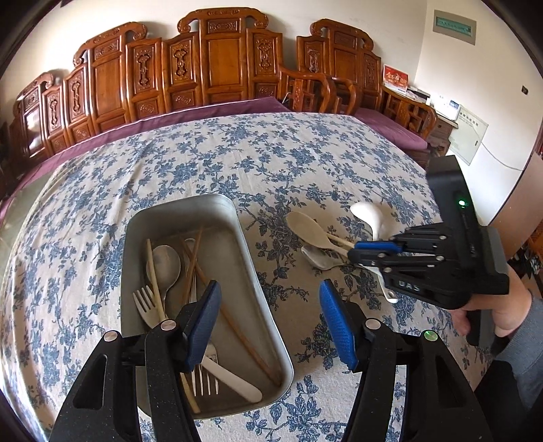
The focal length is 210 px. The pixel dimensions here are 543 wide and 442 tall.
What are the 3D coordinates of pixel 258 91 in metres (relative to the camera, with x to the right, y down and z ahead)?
(-0.077, -0.819, 1.023)

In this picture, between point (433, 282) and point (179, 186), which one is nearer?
point (433, 282)

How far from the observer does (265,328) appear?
18.3 centimetres

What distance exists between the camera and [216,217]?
24.4cm

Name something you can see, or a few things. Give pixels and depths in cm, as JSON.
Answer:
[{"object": "metal spoon", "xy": [165, 262], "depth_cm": 20.6}, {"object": "grey metal tray", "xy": [227, 255], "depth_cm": 23.3}, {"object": "cream spoon", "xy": [309, 230], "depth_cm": 25.2}, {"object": "white soup spoon", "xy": [368, 213], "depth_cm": 26.7}, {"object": "blue-flowered cloth", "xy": [272, 153], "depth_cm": 39.4}]

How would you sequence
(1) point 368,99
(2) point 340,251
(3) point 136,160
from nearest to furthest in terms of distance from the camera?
(2) point 340,251 → (3) point 136,160 → (1) point 368,99

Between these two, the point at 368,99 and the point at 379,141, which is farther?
the point at 368,99

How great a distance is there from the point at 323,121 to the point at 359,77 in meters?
1.031

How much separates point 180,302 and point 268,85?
49.09 inches

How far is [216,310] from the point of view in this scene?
105 mm

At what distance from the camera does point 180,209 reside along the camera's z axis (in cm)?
22.1

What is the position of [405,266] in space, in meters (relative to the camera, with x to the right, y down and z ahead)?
(0.120, 0.031, 0.156)

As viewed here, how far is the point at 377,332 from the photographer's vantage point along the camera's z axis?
0.225 ft

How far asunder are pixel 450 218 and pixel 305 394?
0.184 meters

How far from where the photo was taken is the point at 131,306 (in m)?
0.147

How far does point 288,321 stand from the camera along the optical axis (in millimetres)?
190

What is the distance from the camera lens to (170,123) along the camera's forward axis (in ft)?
2.591

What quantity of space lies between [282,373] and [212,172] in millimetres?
314
